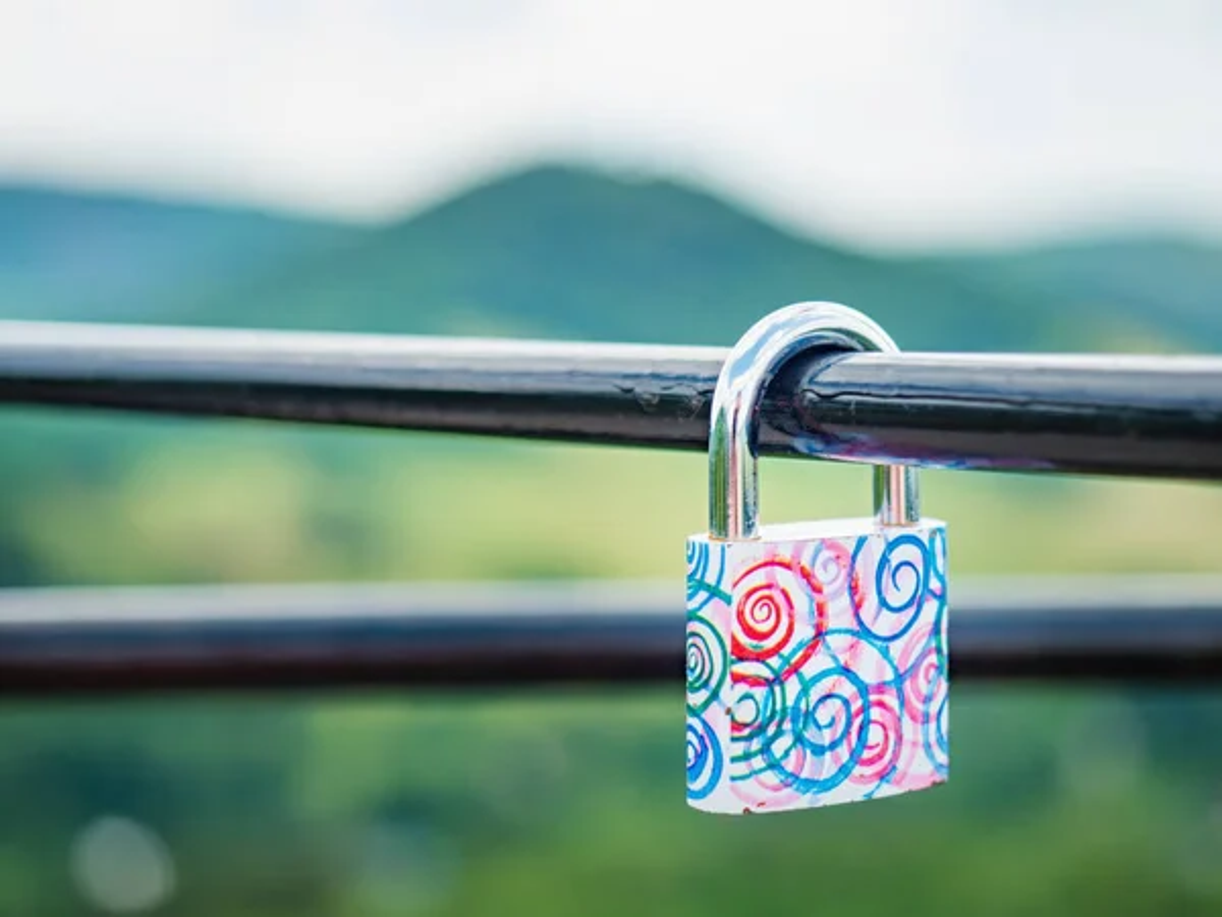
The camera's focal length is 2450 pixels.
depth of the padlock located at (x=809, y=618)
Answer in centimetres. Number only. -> 37.5
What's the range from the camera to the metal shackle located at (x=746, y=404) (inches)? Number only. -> 14.0
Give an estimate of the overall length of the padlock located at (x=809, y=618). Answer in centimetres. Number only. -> 7.6
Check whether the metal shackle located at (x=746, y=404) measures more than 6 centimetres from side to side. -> no
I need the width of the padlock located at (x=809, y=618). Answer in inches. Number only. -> 1.6
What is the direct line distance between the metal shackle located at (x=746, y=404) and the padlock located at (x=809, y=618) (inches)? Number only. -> 1.5
